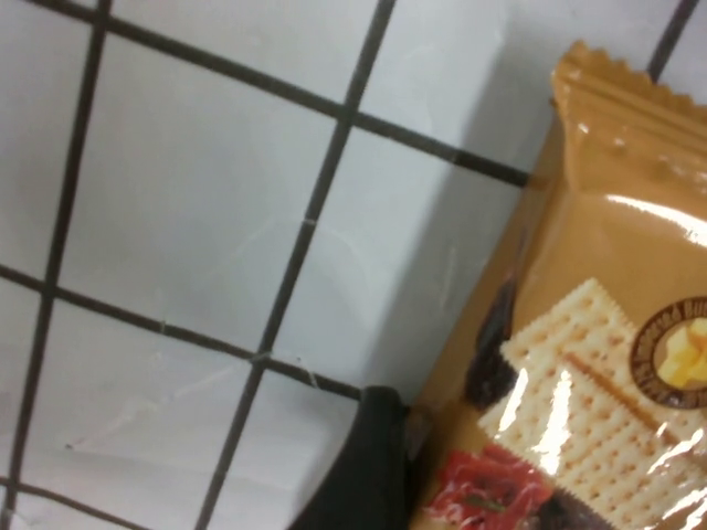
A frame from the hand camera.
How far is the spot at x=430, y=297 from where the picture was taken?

12 cm.

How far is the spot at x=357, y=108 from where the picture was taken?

11 cm.

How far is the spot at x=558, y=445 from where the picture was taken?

9 cm.

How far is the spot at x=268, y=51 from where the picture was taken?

10 cm.

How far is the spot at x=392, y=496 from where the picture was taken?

8 cm.

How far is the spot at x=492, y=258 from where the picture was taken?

11 cm.

